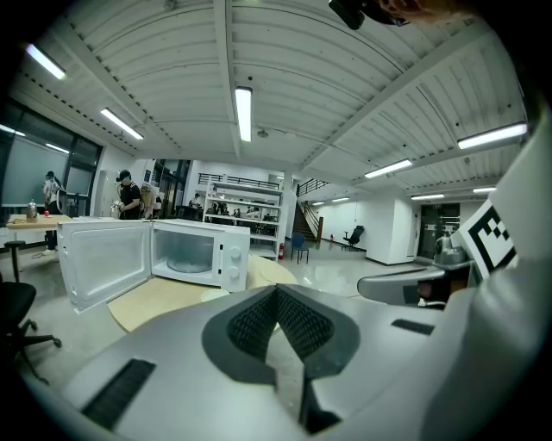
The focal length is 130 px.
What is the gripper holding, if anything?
Nothing, it's empty
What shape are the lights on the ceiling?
Long, narrow rectangles
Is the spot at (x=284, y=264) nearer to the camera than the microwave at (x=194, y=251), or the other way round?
microwave at (x=194, y=251)
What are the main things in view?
An open white microwave on a wooden table, a grey gripper, office chairs, shelves, a staircase, a few people and ceiling lights.
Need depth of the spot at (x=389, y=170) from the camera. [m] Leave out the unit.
2.22
